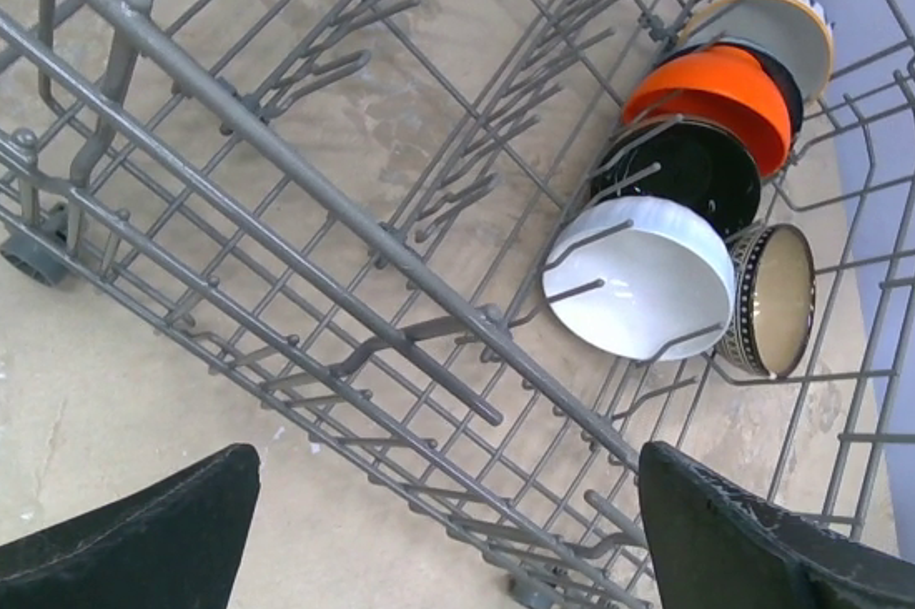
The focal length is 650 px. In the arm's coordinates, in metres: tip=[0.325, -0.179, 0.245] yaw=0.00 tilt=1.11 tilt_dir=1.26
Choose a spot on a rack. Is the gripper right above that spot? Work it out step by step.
Rack: at (428, 366)
Spot straight below the gripper: (230, 465)
Error right in the image: about 0.011 m
Error up in the image: about 0.026 m
Image right, in the arm's axes = (cos(yaw), sin(yaw)) = (cos(0.00), sin(0.00)) = (1.000, 0.000)
Image up, in the arm's axes = (-sin(yaw), cos(yaw)) = (0.000, 1.000)
Move = error right * image right + error up * image up = 0.011 * (1.000, 0.000) + 0.026 * (0.000, 1.000) = (0.011, 0.026) m
Target = tip + move = (0.325, -0.179) + (0.011, 0.026) = (0.336, -0.153) m
Length of the move = sqrt(0.011^2 + 0.026^2) = 0.028 m
Lined up (within 0.02 m)? 0.028 >= 0.02, so no
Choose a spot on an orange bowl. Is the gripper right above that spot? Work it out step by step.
Orange bowl: at (719, 84)
Spot straight below the gripper: (230, 465)
Error right in the image: about 0.250 m
Error up in the image: about 0.237 m
Image right, in the arm's axes = (cos(yaw), sin(yaw)) = (cos(0.00), sin(0.00)) = (1.000, 0.000)
Image up, in the arm's axes = (-sin(yaw), cos(yaw)) = (0.000, 1.000)
Move = error right * image right + error up * image up = 0.250 * (1.000, 0.000) + 0.237 * (0.000, 1.000) = (0.250, 0.237) m
Target = tip + move = (0.325, -0.179) + (0.250, 0.237) = (0.575, 0.058) m
Length of the move = sqrt(0.250^2 + 0.237^2) = 0.344 m
Lined up (within 0.02 m)? 0.344 >= 0.02, so no
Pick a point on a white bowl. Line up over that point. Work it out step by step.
White bowl: at (664, 268)
Spot straight below the gripper: (230, 465)
Error right in the image: about 0.224 m
Error up in the image: about 0.119 m
Image right, in the arm's axes = (cos(yaw), sin(yaw)) = (cos(0.00), sin(0.00)) = (1.000, 0.000)
Image up, in the arm's axes = (-sin(yaw), cos(yaw)) = (0.000, 1.000)
Move = error right * image right + error up * image up = 0.224 * (1.000, 0.000) + 0.119 * (0.000, 1.000) = (0.224, 0.119) m
Target = tip + move = (0.325, -0.179) + (0.224, 0.119) = (0.549, -0.060) m
Length of the move = sqrt(0.224^2 + 0.119^2) = 0.254 m
Lined up already (within 0.02 m)? 0.254 >= 0.02, so no
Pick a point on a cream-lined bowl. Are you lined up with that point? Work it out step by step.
Cream-lined bowl: at (767, 335)
Spot straight below the gripper: (230, 465)
Error right in the image: about 0.333 m
Error up in the image: about 0.091 m
Image right, in the arm's axes = (cos(yaw), sin(yaw)) = (cos(0.00), sin(0.00)) = (1.000, 0.000)
Image up, in the arm's axes = (-sin(yaw), cos(yaw)) = (0.000, 1.000)
Move = error right * image right + error up * image up = 0.333 * (1.000, 0.000) + 0.091 * (0.000, 1.000) = (0.333, 0.091) m
Target = tip + move = (0.325, -0.179) + (0.333, 0.091) = (0.658, -0.088) m
Length of the move = sqrt(0.333^2 + 0.091^2) = 0.345 m
Lined up (within 0.02 m)? 0.345 >= 0.02, so no
